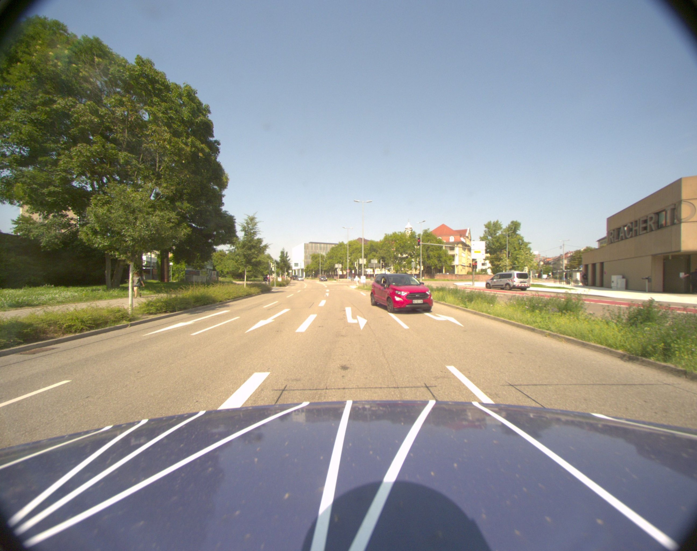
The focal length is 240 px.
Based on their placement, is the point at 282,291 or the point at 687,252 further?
the point at 282,291

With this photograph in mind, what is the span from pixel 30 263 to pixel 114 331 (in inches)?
997

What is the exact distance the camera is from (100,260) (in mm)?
24452

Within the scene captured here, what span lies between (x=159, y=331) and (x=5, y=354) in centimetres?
299

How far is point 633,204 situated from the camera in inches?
829

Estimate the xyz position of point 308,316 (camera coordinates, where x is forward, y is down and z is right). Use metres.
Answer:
(10.23, 1.61, -1.73)

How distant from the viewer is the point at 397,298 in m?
9.74

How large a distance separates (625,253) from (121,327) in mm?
36066

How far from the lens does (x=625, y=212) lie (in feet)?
73.9

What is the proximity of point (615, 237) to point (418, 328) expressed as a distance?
30.3 meters

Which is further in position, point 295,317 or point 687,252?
point 687,252

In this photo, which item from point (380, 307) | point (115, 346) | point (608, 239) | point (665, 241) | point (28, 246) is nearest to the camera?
point (115, 346)

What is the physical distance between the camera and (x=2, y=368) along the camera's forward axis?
16.1 feet

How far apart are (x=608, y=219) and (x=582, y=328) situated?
31.0 m

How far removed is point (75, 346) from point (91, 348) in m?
0.76

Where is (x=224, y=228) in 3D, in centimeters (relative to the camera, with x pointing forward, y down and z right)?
(2235, -455, -1140)

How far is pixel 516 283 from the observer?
22.3 meters

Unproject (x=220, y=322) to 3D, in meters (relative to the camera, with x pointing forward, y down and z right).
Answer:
(9.36, 1.70, -4.94)

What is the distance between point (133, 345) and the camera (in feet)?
20.9

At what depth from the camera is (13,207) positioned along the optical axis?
19120mm

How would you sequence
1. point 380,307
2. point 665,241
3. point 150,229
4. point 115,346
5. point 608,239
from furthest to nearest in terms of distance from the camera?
point 608,239, point 665,241, point 380,307, point 150,229, point 115,346

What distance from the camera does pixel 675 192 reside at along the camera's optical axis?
52.7 feet
